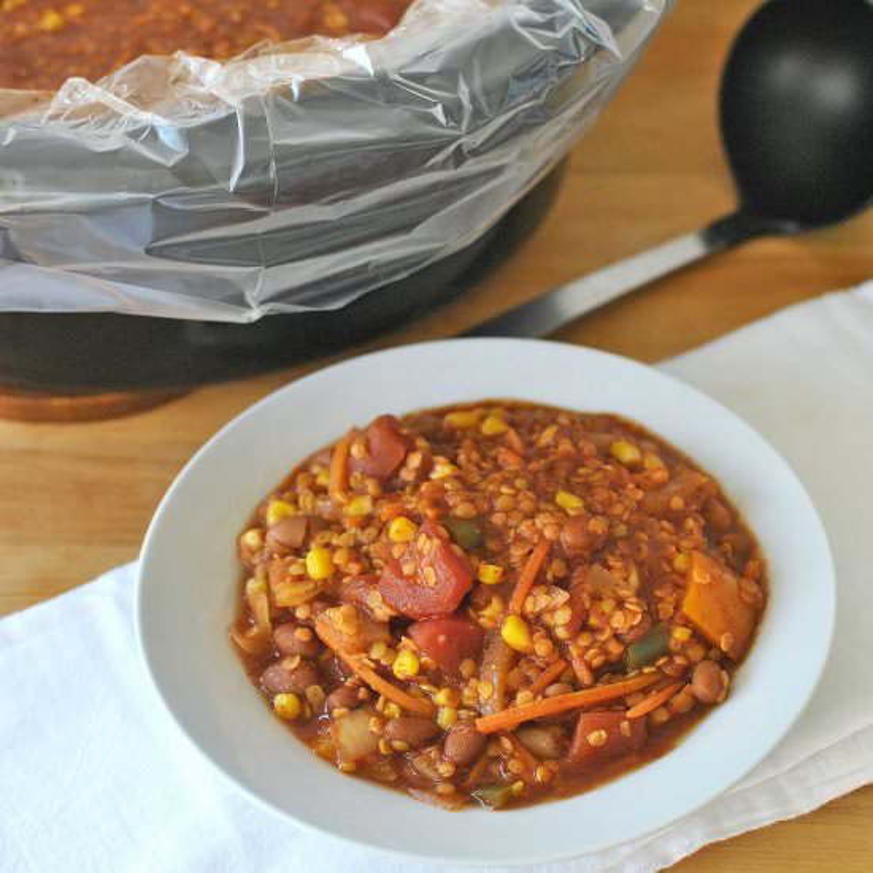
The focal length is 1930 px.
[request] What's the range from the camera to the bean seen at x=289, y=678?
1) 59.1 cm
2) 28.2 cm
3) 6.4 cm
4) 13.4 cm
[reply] 1
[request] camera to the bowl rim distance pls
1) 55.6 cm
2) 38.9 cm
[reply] 1
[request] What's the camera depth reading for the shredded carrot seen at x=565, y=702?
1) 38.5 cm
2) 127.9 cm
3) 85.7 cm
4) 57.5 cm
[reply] 4
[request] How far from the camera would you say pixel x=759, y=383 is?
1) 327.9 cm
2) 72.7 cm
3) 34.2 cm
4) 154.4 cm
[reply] 2
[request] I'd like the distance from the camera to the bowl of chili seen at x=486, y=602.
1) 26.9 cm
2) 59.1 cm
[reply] 2
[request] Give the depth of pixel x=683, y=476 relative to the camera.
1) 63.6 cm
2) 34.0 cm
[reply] 1
